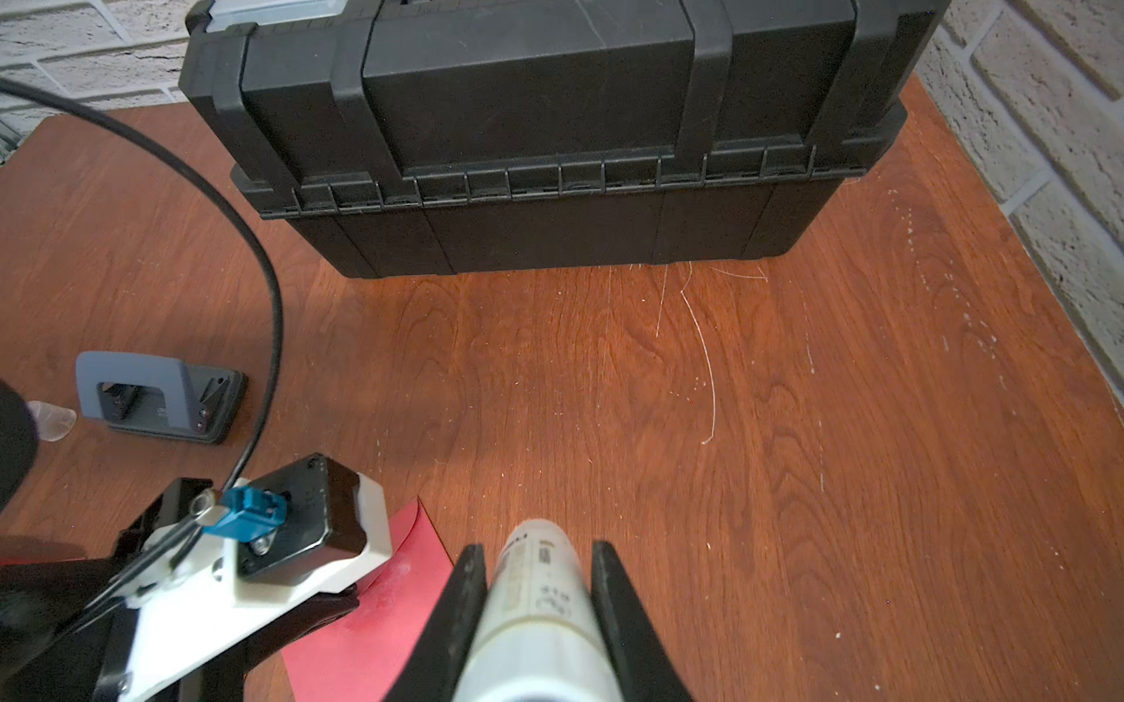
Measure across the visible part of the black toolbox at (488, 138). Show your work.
Actual span: about 38.1 cm
Edges: (220, 138), (894, 138)
Apparent span = 894 - 220 = 674 px
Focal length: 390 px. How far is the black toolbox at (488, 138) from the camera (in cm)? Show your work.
Distance = focal length * actual span / apparent span = 390 * 38.1 / 674 = 22.0 cm
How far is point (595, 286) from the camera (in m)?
0.326
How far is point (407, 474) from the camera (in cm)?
27.8
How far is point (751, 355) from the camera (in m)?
0.285
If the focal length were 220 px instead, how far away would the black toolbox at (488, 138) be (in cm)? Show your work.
Distance = focal length * actual span / apparent span = 220 * 38.1 / 674 = 12.4 cm
